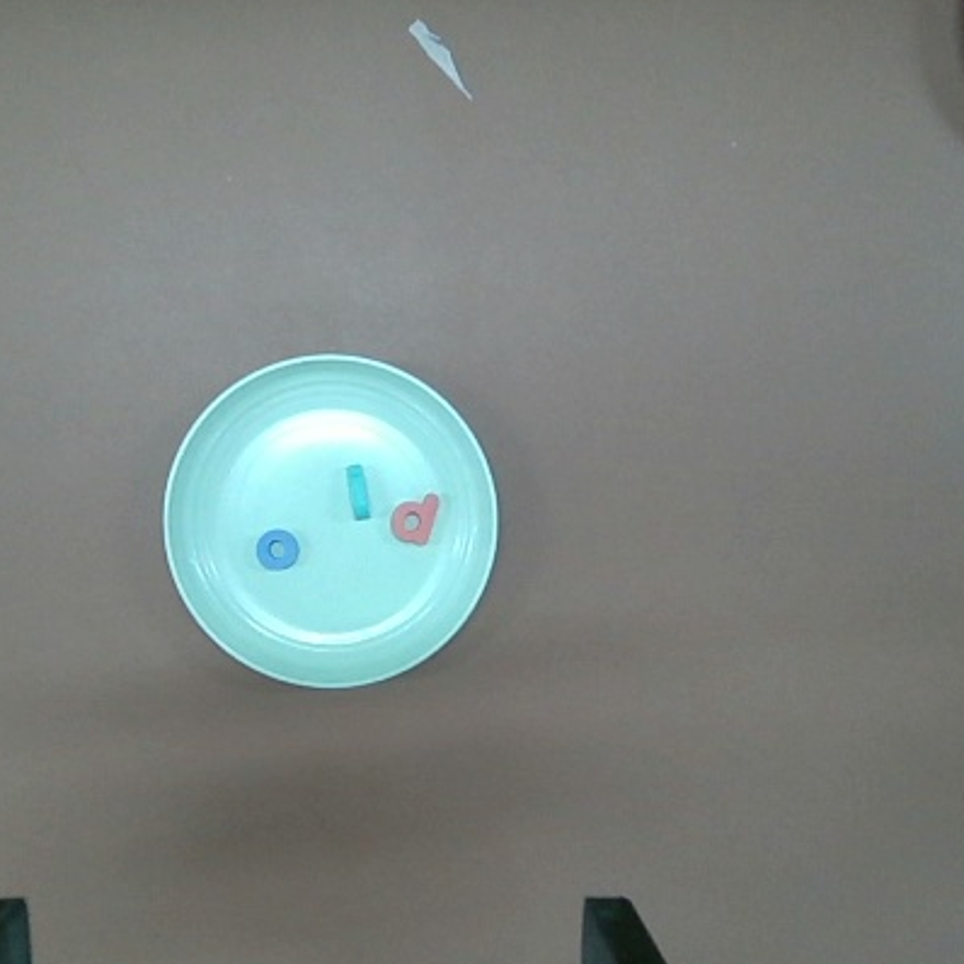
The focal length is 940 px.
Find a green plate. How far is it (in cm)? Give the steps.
Location: (316, 565)
Edge pixels: (165, 521), (497, 521)
Size in the image = 497 - 165 = 332 px
Actual size ≈ 19.6 cm
Distance from the camera = focal length * actual size / size in the image = 940 * 19.6 / 332 = 55.5 cm
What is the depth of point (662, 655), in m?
0.598
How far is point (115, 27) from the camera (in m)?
0.541
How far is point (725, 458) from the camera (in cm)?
58.4
